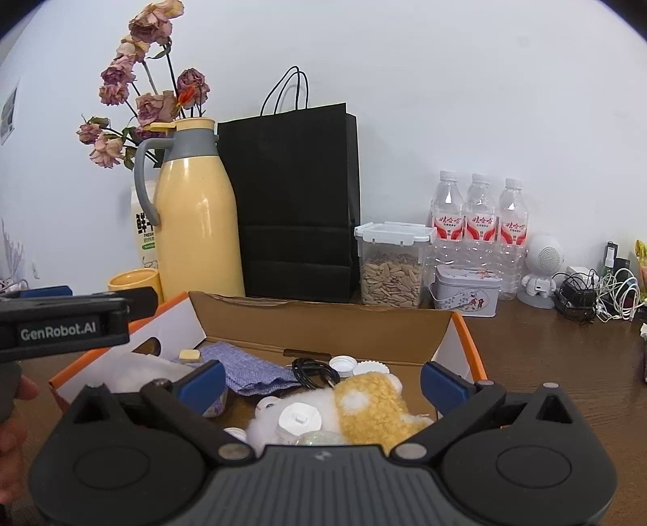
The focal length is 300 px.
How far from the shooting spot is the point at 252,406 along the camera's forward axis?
10.48 inches

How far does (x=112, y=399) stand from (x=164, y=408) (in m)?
0.018

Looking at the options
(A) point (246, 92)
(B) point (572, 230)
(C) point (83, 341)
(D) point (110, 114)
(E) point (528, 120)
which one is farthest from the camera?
(D) point (110, 114)

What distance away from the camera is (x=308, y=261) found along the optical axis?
503mm

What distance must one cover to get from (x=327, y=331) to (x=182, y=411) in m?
0.270

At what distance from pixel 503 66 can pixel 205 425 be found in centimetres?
67.9

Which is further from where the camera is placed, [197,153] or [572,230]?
[572,230]

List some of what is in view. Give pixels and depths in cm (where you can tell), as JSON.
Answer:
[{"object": "candy", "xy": [191, 356]}, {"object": "cloth", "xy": [251, 371], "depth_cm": 28.2}, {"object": "box", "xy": [323, 319], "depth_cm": 33.1}, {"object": "black cable", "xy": [313, 371]}, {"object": "white cap", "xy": [300, 418], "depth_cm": 17.7}]

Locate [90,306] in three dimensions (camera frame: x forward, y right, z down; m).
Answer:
(0.107, -0.107, 0.006)

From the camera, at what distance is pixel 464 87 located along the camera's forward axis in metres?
0.423

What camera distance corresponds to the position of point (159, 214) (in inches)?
14.55

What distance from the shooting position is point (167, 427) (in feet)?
0.222

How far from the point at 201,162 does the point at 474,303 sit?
0.465 meters

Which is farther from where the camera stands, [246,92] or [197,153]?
[246,92]

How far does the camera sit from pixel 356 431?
0.174 m

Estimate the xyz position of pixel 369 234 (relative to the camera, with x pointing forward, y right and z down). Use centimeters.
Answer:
(43.7, 6.6, -8.6)

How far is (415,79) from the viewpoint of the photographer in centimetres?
44.3

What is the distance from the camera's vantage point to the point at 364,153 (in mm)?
523
